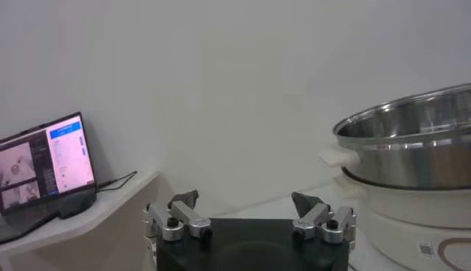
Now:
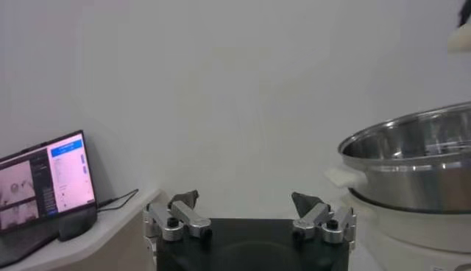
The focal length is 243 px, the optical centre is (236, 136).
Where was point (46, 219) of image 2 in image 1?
[47, 199]
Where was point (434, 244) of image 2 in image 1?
[421, 220]
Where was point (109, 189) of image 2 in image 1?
[108, 171]
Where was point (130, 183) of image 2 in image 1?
[129, 165]
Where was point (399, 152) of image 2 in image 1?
[395, 135]
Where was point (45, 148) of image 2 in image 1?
[44, 130]
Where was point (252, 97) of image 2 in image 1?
[250, 80]
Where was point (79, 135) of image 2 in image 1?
[78, 117]
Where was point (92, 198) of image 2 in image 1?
[91, 179]
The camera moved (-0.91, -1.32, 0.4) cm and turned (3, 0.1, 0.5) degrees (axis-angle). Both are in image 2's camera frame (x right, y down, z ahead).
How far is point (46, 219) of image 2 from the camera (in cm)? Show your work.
In image 1: (47, 199)
Lens distortion: small
Corrected for the turn = (47, 199) rotated by (-3, -0.1, -0.5) degrees = (44, 215)
Disparity in y = 215 - 219 = -4 px, too small to triangulate
Depth by eye: about 76.5 cm
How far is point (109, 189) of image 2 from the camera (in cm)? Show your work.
In image 1: (108, 171)
Lens distortion: small
Corrected for the turn = (108, 171) rotated by (-3, -0.1, -0.5) degrees = (107, 185)
Disparity in y = 185 - 189 = -4 px, too small to triangulate
Depth by eye: about 81.2 cm
